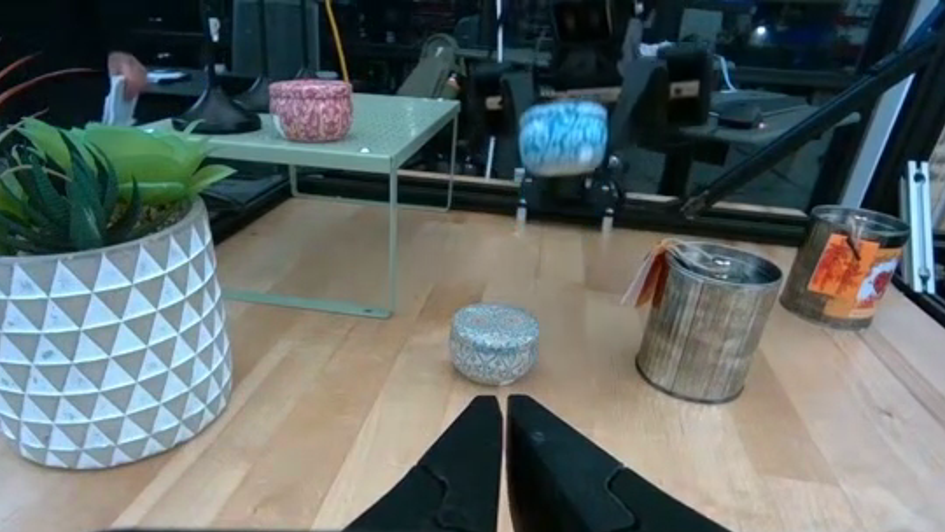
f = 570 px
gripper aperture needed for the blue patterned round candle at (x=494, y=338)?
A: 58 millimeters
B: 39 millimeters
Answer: A
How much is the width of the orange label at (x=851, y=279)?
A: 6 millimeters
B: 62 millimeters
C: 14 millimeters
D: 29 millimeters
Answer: B
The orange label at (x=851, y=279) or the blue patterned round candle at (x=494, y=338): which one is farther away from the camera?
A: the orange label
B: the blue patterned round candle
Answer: A
